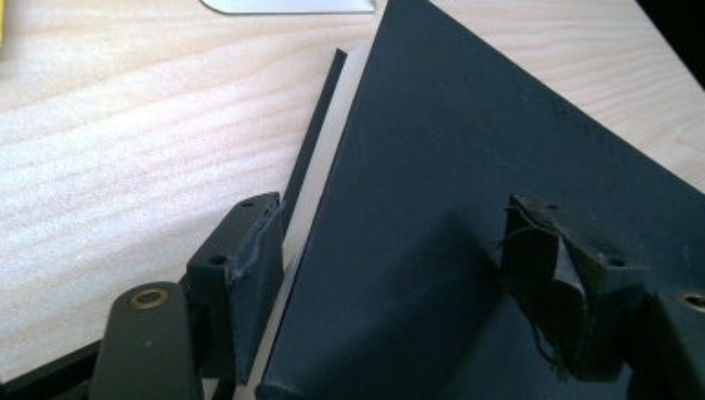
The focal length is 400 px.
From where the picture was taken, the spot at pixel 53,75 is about 11.5 cm away.
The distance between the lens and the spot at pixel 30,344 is 8.7 cm.
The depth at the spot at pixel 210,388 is 8.2 cm.
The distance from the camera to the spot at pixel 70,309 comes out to 9.3 cm.
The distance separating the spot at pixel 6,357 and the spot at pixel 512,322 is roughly 11.1 cm.
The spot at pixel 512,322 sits 9.1 cm from the camera.
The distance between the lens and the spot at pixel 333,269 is 7.7 cm.
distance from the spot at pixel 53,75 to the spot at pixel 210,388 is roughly 9.9 cm
